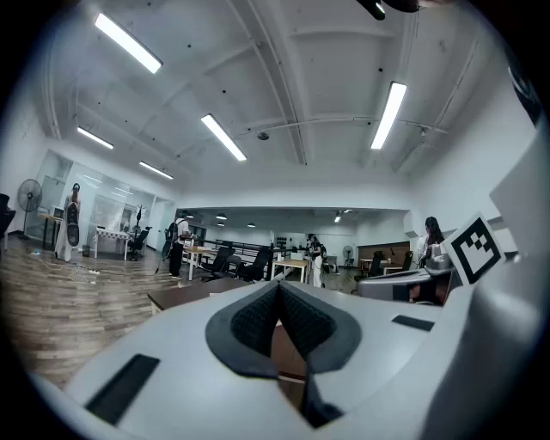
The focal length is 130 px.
What's the camera's distance to point <240, 119>?
2.32 m or so.
Please tell me the depth of the table seen at <185, 293> as seen from the camera.
Around 0.65 m.
Please identify which of point <224, 161> and point <324, 197> is nearest the camera.
That's point <324, 197>.
Let me know the depth of point <175, 265>.
2.62 m, roughly.
If you measured from the camera, would point <215, 268> or point <199, 260> be closer?
The closer one is point <215, 268>.
how far is point <324, 197> from point <215, 268> in real life
3.02 m or so.
What is the distance between the camera and point <242, 173>?
It's about 3.87 m away.
The table seen at <185, 293> to point <199, 260>, how far?
My estimate is 3.90 m.
